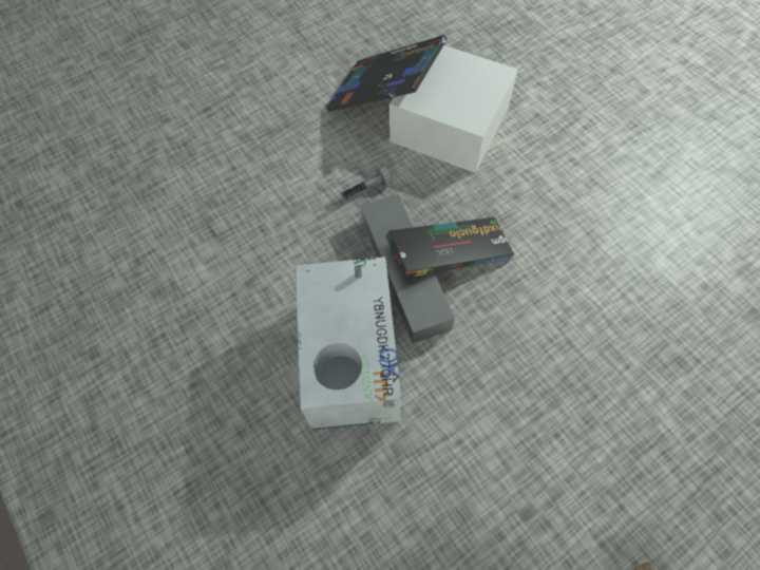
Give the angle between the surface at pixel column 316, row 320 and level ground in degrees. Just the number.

0

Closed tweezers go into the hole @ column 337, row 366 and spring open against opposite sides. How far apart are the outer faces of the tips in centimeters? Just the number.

3.3

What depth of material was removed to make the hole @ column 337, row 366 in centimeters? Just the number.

2.8

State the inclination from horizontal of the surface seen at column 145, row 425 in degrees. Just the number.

0

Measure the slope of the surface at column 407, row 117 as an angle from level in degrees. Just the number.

90

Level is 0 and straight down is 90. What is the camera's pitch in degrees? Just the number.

64

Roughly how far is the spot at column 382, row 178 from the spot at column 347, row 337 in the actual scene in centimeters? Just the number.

18.3

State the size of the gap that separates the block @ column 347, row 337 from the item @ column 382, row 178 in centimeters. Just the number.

9.3

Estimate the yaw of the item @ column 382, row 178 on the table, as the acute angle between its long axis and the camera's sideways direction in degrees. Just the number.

30

